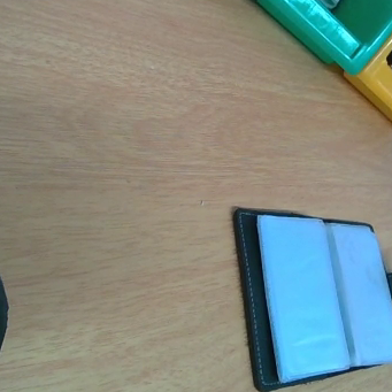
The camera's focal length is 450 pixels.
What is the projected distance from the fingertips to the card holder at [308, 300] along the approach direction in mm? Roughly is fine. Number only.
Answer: 139
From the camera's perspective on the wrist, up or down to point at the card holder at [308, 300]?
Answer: down
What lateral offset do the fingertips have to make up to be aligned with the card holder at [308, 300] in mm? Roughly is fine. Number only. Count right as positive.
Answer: 58
